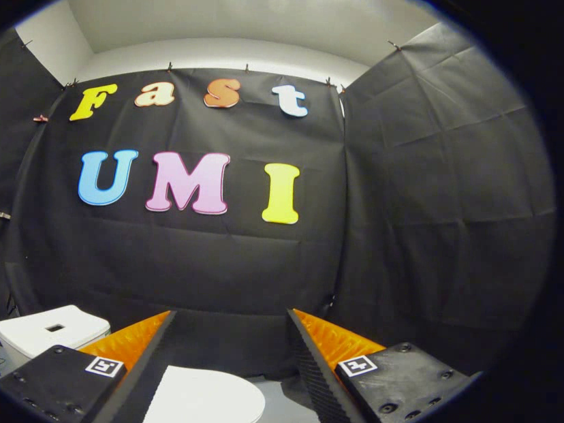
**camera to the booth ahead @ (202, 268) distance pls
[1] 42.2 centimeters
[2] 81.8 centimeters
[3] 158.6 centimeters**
2

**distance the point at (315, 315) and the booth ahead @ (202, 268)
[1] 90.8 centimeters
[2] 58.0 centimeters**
2

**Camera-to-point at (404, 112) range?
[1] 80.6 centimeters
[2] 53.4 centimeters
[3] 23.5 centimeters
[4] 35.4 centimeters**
1

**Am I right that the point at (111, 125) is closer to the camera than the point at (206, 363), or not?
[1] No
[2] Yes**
1

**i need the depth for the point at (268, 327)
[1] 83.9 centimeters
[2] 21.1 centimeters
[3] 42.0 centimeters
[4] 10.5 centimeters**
1

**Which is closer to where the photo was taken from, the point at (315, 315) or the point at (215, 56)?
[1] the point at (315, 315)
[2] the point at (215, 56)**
1

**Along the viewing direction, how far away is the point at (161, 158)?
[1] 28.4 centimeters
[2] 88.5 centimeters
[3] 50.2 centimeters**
2

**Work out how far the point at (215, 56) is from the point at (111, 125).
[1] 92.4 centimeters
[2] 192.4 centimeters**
1

